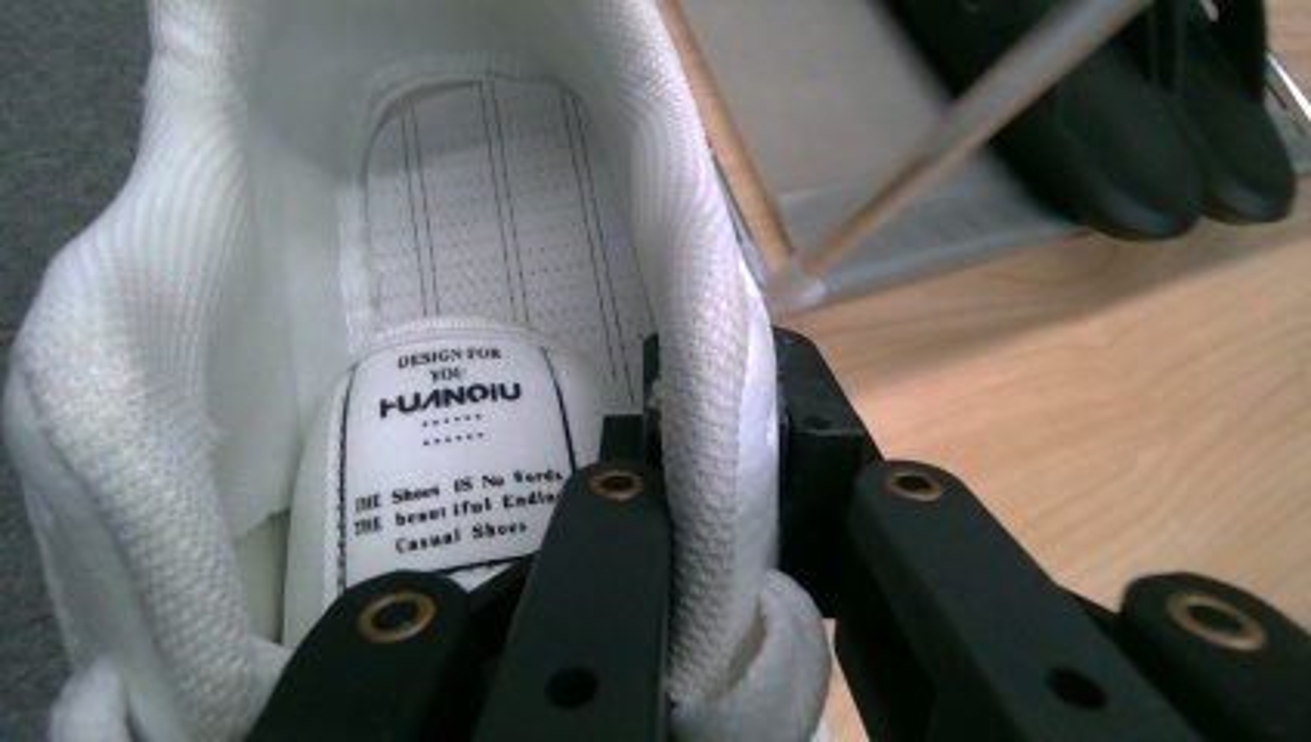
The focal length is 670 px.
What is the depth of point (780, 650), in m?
0.073
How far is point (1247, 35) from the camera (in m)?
0.364
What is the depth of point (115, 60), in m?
0.826
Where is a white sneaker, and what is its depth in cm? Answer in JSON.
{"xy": [347, 310], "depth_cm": 15.3}
